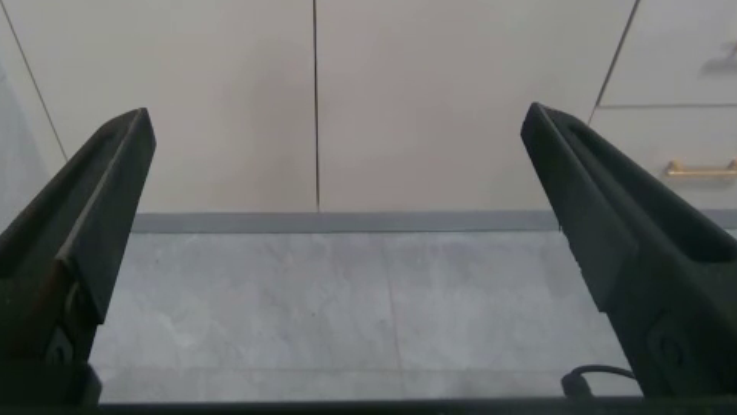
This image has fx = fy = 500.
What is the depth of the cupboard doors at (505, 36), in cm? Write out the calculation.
True span ≈ 37.7 cm
Edges: (318, 36), (619, 36)
Span in the image = 619 − 318 = 301 px
Distance from the camera = focal length × true span ÷ span in the image = 500 × 37.7 ÷ 301 = 62.6 cm
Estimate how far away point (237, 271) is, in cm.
88.3
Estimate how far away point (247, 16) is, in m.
0.616
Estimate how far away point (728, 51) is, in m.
0.630
